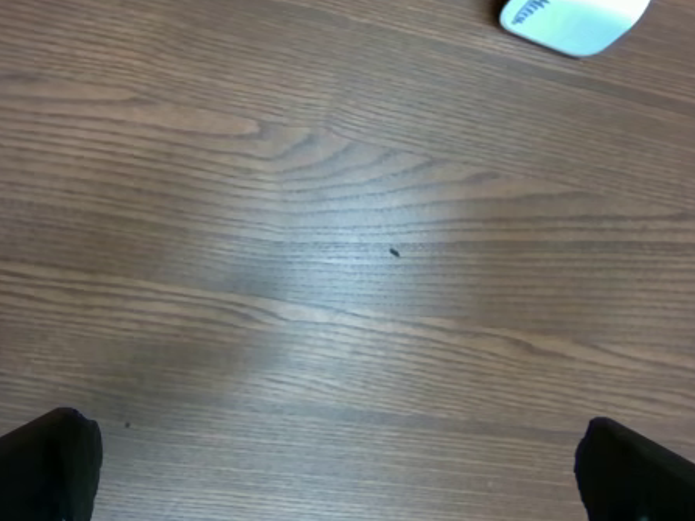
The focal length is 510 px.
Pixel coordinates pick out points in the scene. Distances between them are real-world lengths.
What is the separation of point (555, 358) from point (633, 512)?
345mm

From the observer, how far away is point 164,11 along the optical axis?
0.34 metres

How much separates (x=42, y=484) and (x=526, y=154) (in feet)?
1.28

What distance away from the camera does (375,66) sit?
1.226 ft

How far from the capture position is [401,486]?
14.71 inches

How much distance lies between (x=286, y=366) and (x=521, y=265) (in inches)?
7.75

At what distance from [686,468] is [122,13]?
38.5 cm

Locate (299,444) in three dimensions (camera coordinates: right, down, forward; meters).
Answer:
(-0.035, 0.130, 0.357)

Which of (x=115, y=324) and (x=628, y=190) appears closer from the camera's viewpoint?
(x=115, y=324)

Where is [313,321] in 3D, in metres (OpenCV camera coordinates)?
(-0.025, 0.043, 0.360)

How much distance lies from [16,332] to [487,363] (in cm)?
33.1

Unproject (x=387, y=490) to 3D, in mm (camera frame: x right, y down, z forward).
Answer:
(29, 170, 371)

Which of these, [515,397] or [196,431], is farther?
[515,397]

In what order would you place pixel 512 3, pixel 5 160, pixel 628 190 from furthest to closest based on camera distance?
pixel 628 190 → pixel 512 3 → pixel 5 160

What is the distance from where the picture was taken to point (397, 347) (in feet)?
1.23

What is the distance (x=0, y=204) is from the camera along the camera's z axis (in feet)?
1.04

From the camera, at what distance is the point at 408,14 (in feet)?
1.25

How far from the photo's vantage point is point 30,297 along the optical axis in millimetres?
320

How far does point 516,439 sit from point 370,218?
20.7cm

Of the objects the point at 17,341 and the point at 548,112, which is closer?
the point at 17,341

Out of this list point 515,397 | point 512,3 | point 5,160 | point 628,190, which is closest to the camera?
point 5,160

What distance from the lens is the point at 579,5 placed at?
1.154ft

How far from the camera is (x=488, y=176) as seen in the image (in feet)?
1.29
